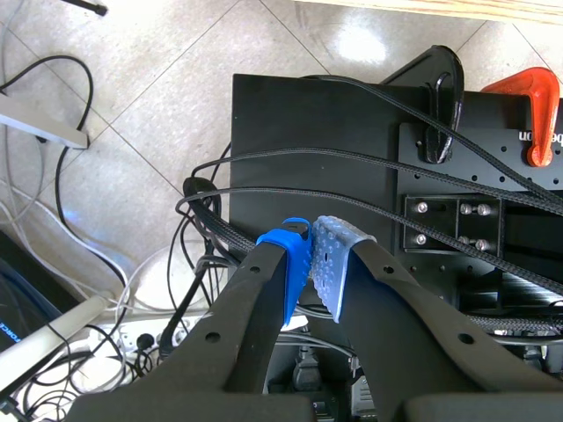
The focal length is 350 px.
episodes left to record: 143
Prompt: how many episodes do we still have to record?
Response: There are 143 episodes left to record.

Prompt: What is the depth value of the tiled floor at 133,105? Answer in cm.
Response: 80.7 cm

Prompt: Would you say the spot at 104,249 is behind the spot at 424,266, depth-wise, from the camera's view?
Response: yes

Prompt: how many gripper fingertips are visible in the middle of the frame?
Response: Two

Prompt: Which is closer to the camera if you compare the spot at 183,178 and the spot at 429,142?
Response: the spot at 429,142

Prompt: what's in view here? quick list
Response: Gripper fingers, black and white cables, clamps, a black plate, a power strip and a tiled floor.

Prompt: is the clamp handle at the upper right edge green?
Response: No, it's orange.

